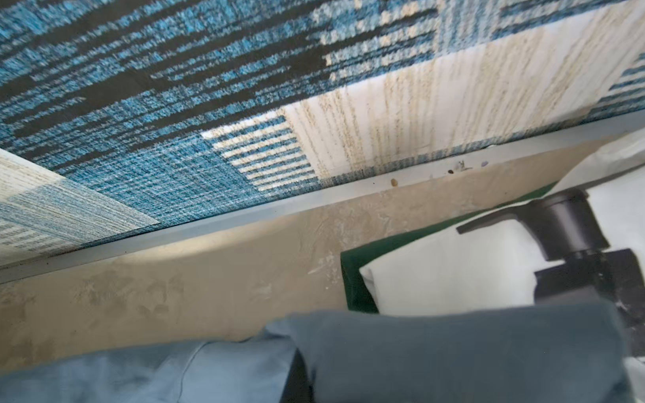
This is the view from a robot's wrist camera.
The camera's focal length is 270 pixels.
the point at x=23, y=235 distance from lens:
0.32 m.
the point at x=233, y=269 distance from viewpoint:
0.28 m.
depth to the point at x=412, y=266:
0.19 m.
